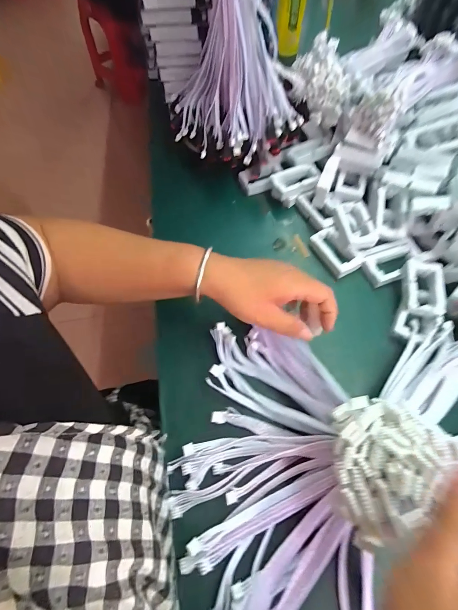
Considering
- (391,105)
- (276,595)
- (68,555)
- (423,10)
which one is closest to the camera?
(68,555)

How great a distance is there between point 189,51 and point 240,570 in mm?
629

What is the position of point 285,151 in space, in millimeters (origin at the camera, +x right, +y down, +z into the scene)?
(96, -256, 462)

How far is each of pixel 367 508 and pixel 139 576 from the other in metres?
0.15

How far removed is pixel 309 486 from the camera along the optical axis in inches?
10.44

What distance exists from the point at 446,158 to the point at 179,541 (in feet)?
1.71

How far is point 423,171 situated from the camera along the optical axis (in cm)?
35.4

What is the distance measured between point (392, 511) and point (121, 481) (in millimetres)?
174

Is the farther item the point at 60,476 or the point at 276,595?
the point at 276,595

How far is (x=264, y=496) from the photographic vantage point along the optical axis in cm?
27.1

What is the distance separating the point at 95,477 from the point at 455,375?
320 mm

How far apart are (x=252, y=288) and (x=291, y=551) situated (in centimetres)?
22.3

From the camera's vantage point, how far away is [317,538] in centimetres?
25.6

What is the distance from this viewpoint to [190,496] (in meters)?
0.27

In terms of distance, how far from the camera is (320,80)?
1.252ft

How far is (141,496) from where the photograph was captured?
195mm

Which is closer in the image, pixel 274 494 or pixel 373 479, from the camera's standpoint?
pixel 373 479

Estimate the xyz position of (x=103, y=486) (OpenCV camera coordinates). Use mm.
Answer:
(-70, 103, 179)

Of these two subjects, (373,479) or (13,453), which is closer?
(13,453)

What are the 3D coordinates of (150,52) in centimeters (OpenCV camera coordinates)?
(-15.7, -51.3, 57.2)

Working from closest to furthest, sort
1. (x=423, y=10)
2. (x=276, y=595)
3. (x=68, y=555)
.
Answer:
(x=68, y=555)
(x=276, y=595)
(x=423, y=10)

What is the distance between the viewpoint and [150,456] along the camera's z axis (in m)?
0.22

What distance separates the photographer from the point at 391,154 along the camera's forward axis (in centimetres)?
38.1
